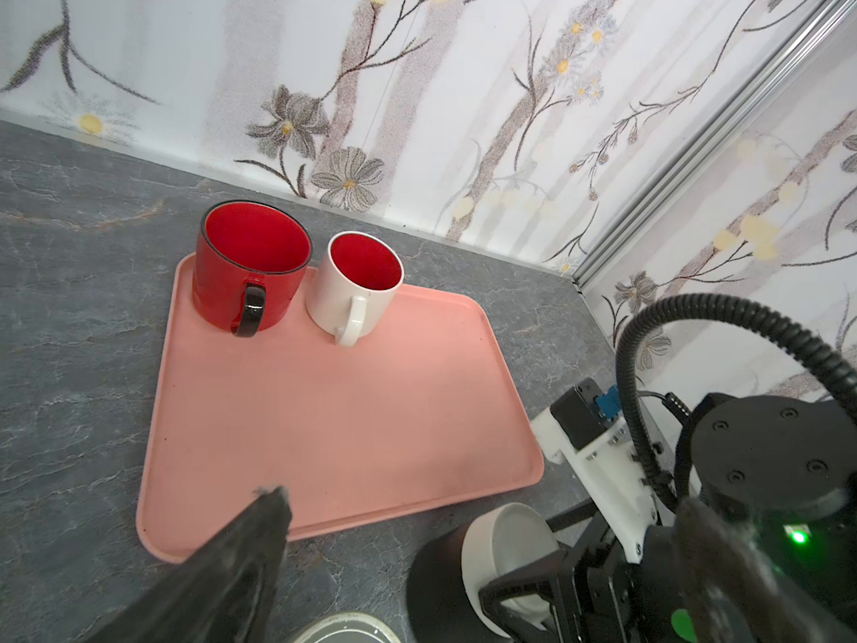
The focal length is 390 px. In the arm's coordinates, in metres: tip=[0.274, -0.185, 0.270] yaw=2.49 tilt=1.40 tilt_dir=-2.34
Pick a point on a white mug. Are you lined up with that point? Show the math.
White mug: at (337, 285)
Spot straight below the gripper: below the picture
Offset right in the picture ≈ -0.038 m
Offset up in the picture ≈ 0.264 m
Picture right, in the arm's axes = (cos(yaw), sin(yaw)) = (cos(2.49), sin(2.49)) = (-0.795, 0.606)
Picture up, in the arm's axes = (-sin(yaw), cos(yaw)) = (-0.606, -0.795)
Move = offset right × picture right + offset up × picture up = -0.038 × (-0.795, 0.606) + 0.264 × (-0.606, -0.795) = (-0.130, -0.233) m
New position = tip + move = (0.274, -0.185) + (-0.130, -0.233) = (0.144, -0.418) m
Distance to move = √((-0.130)² + (-0.233)²) = 0.267 m
Lined up (within 0.02 m)? 0.267 ≥ 0.02, so no
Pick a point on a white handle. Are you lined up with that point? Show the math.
White handle: at (345, 333)
Spot straight below the gripper: below the picture
Offset right in the picture ≈ -0.013 m
Offset up in the picture ≈ 0.232 m
Picture right, in the arm's axes = (cos(yaw), sin(yaw)) = (cos(2.49), sin(2.49)) = (-0.795, 0.606)
Picture up, in the arm's axes = (-sin(yaw), cos(yaw)) = (-0.606, -0.795)
Move = offset right × picture right + offset up × picture up = -0.013 × (-0.795, 0.606) + 0.232 × (-0.606, -0.795) = (-0.130, -0.192) m
New position = tip + move = (0.274, -0.185) + (-0.130, -0.192) = (0.144, -0.377) m
Distance to move = √((-0.130)² + (-0.192)²) = 0.232 m
Lined up (within 0.02 m)? 0.232 ≥ 0.02, so no
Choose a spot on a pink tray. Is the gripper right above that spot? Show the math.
Pink tray: at (387, 427)
Spot straight below the gripper: below the picture
Offset right in the picture ≈ 0.063 m
Offset up in the picture ≈ 0.189 m
Picture right, in the arm's axes = (cos(yaw), sin(yaw)) = (cos(2.49), sin(2.49)) = (-0.795, 0.606)
Picture up, in the arm's axes = (-sin(yaw), cos(yaw)) = (-0.606, -0.795)
Move = offset right × picture right + offset up × picture up = 0.063 × (-0.795, 0.606) + 0.189 × (-0.606, -0.795) = (-0.165, -0.112) m
New position = tip + move = (0.274, -0.185) + (-0.165, -0.112) = (0.109, -0.297) m
Distance to move = √((-0.165)² + (-0.112)²) = 0.199 m
Lined up (within 0.02 m)? 0.199 ≥ 0.02, so no
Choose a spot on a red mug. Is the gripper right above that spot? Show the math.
Red mug: at (252, 241)
Spot straight below the gripper: below the picture
Offset right in the picture ≈ -0.125 m
Offset up in the picture ≈ 0.289 m
Picture right, in the arm's axes = (cos(yaw), sin(yaw)) = (cos(2.49), sin(2.49)) = (-0.795, 0.606)
Picture up, in the arm's axes = (-sin(yaw), cos(yaw)) = (-0.606, -0.795)
Move = offset right × picture right + offset up × picture up = -0.125 × (-0.795, 0.606) + 0.289 × (-0.606, -0.795) = (-0.076, -0.306) m
New position = tip + move = (0.274, -0.185) + (-0.076, -0.306) = (0.198, -0.491) m
Distance to move = √((-0.076)² + (-0.306)²) = 0.315 m
Lined up (within 0.02 m)? 0.315 ≥ 0.02, so no
